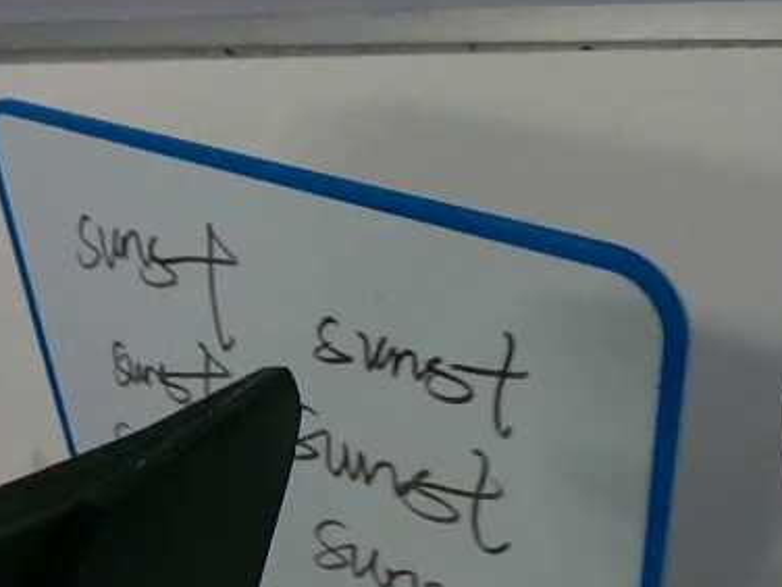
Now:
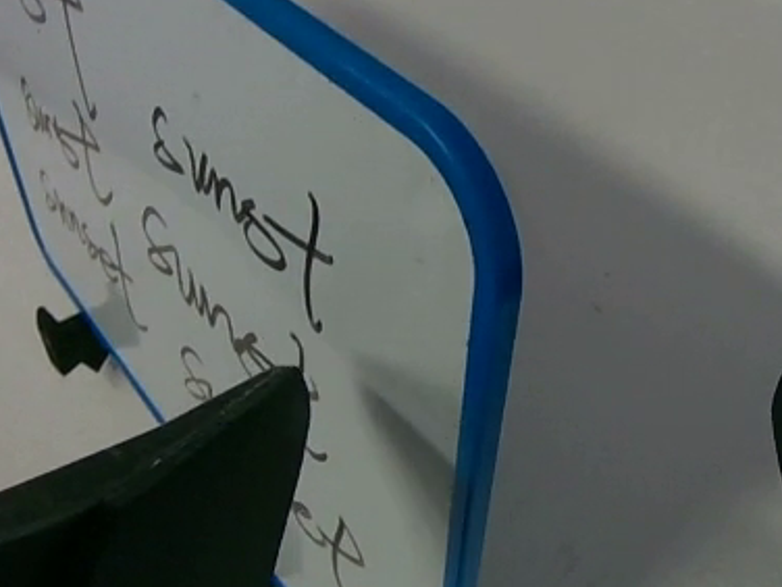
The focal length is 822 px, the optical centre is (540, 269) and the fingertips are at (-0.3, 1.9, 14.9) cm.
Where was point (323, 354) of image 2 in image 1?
[511, 455]
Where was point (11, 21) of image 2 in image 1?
[117, 296]
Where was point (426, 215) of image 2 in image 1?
[619, 312]
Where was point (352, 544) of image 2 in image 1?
out of view
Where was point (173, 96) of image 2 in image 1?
[349, 303]
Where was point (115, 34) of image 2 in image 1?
[277, 273]
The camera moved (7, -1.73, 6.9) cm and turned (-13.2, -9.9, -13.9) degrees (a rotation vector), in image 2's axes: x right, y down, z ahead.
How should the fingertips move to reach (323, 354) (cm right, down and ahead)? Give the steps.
In image 1: (511, 455)
Lens distortion: small
With the camera's turn undone = (511, 455) rotated by (13.2, 9.9, 13.9) degrees = (631, 269)
Parallax in x = 631 - 323 = 308 px
Pixels from centre = 631 - 540 = 91 px
Depth = (focal length × move right - pixels from centre × move ahead) / parallax = (822 × 7 - 91 × 6.9) / 308 = (5754 - 627.9) / 308 = 5126.1 / 308 = 16.6 cm
Right of the camera = (x - centre x) × depth / focal length = (323 - 540) × 16.6 / 822 = -4.4 cm
Down from the camera = (y - centre y) × depth / focal length = (354 - 269) × 16.6 / 822 = 1.7 cm
From the fingertips = (right, down, depth) - fingertips = (-4.4, 1.7, 16.6) - (-0.3, 1.9, 14.9) = (-4.1, -0.2, 1.7) cm
Would closing now pinch that exact spot? maybe
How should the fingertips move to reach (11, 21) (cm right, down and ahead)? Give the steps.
In image 1: (117, 296)
Lens distortion: small
With the camera's turn undone = (117, 296) rotated by (13.2, 9.9, 13.9) degrees = (301, 28)
Parallax in x = 301 - 11 = 290 px
Pixels from centre = 301 - 540 = -239 px
Depth = (focal length × move right - pixels from centre × move ahead) / parallax = (822 × 7 - (-239) × 6.9) / 290 = (5754 - (-1649.1)) / 290 = 7403.1 / 290 = 25.5 cm
Right of the camera ≈ -16.7 cm
Down from the camera ≈ -7.8 cm
From the fingertips = (right, down, depth) - fingertips = (-16.7, -7.8, 25.5) - (-0.3, 1.9, 14.9) = (-16.4, -9.7, 10.6) cm
Would closing now pinch that exact spot? no
